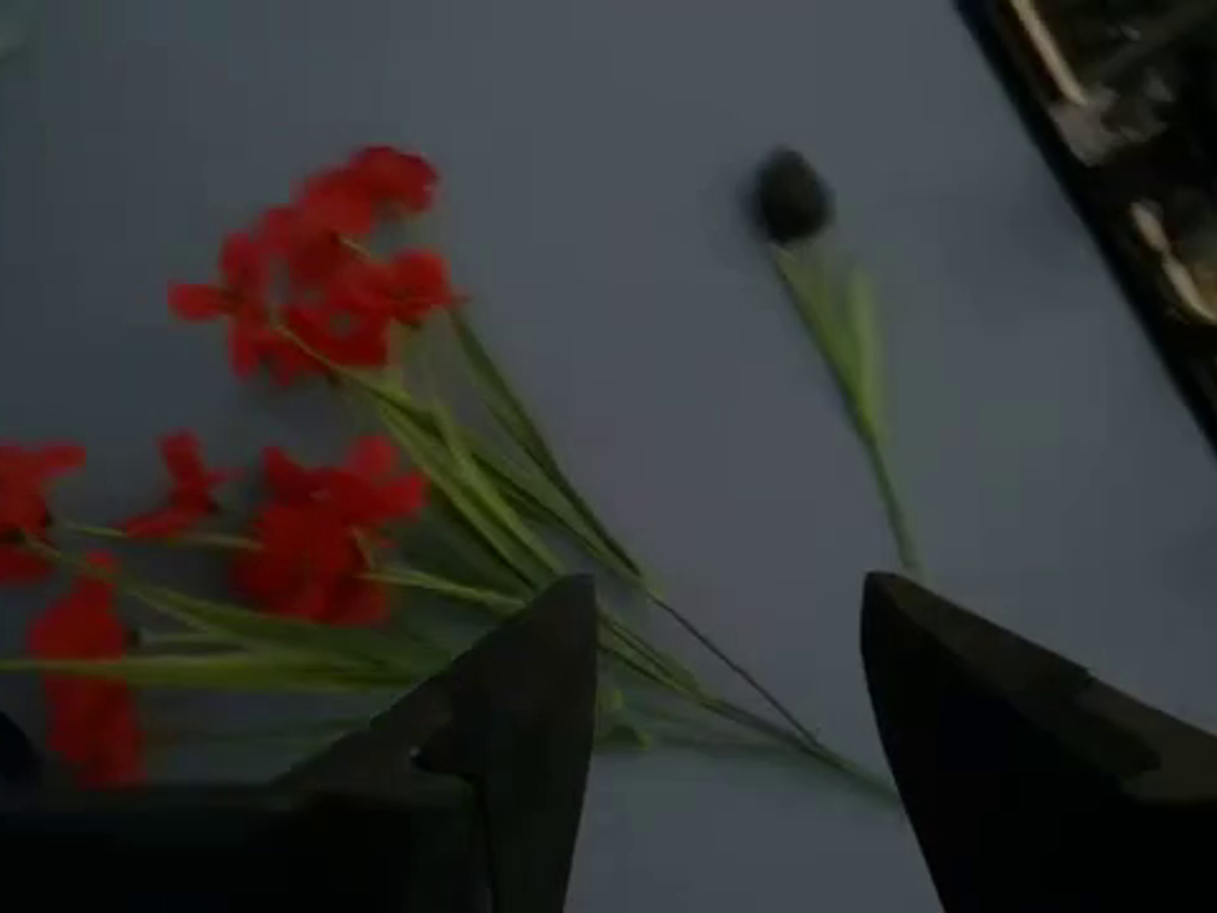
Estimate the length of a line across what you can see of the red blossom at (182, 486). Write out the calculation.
Physical size ≈ 2.6 cm
Endpoints: (159, 536), (199, 451)
Apparent size = √((199 − 159)² + (536 − 451)²) = 94 px
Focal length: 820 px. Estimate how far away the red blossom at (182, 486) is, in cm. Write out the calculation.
Depth = focal length × physical size ÷ apparent size = 820 × 2.6 ÷ 94 = 22.7 cm
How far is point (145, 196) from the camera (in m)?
0.243
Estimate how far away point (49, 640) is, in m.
0.197
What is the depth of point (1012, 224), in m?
0.597
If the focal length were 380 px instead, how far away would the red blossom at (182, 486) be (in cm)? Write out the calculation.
Depth = focal length × physical size ÷ apparent size = 380 × 2.6 ÷ 94 = 10.5 cm
